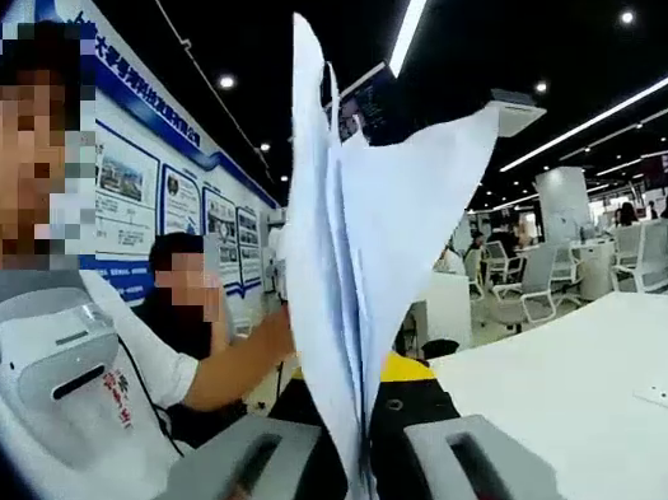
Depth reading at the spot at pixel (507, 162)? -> 14.0 ft
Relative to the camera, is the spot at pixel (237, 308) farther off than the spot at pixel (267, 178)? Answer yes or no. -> No
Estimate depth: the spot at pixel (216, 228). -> 9.4 ft
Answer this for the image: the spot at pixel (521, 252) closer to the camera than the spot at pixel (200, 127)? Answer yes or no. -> No
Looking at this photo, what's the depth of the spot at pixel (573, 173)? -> 14.0 ft
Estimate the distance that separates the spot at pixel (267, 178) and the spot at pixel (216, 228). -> 8.4 ft
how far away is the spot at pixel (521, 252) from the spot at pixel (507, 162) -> 6.2 ft
